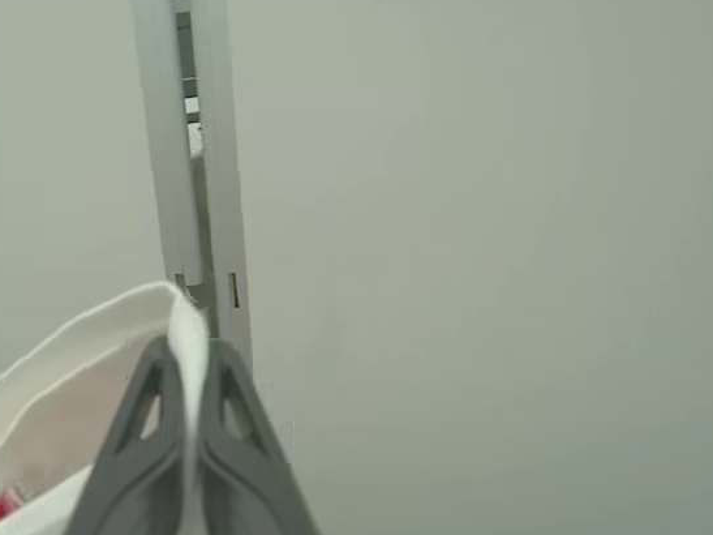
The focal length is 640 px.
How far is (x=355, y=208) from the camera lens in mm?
438

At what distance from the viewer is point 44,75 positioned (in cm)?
40.4

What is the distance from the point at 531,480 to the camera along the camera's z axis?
0.519 meters

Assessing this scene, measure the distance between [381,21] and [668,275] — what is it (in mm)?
242

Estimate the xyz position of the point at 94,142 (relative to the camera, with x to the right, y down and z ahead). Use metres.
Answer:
(-0.175, -0.087, 0.417)

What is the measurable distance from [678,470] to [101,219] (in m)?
0.445

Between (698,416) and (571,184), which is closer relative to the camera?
(571,184)

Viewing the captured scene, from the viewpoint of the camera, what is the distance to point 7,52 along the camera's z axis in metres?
0.399

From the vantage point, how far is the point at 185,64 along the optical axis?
1.345ft

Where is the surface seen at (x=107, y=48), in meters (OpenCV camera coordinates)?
(-0.160, -0.145, 0.403)

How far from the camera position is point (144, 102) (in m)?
0.413

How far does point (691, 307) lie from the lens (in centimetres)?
48.2

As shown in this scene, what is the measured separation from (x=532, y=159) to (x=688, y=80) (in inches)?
3.78

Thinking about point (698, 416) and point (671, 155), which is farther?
point (698, 416)

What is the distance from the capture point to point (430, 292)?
458mm

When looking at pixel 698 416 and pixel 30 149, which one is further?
pixel 698 416

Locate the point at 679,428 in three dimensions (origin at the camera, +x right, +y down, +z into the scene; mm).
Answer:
(215, 112, 509)

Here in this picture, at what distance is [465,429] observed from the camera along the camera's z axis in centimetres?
50.4

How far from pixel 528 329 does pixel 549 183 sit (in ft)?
0.320

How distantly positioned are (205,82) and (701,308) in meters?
0.350

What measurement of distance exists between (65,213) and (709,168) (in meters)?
0.409
